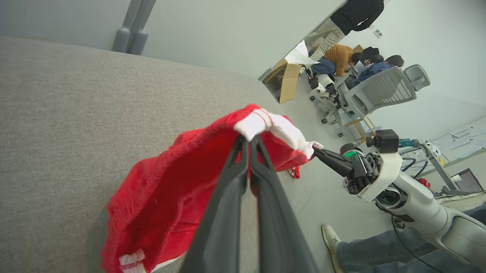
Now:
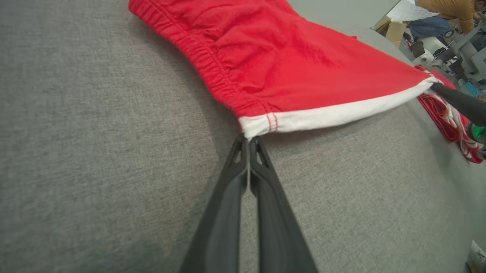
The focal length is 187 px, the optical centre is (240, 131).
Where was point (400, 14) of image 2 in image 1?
[294, 58]
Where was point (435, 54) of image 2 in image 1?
[326, 87]
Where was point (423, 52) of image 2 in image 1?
[317, 86]
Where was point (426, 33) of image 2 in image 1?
[321, 71]
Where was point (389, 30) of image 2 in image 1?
[287, 69]
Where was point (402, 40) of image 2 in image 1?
[302, 75]
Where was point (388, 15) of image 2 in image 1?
[285, 58]
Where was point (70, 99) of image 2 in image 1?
out of view
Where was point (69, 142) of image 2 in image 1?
out of view
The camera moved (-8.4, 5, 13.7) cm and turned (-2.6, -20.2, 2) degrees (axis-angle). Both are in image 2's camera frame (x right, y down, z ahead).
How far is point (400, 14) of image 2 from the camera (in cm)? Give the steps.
Same point in image 1: (294, 58)
Lens distortion: too large to triangulate
Depth ≈ 101.4 cm
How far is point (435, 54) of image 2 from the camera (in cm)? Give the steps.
Same point in image 1: (326, 87)
Lens distortion: too large to triangulate
Depth ≈ 180.3 cm
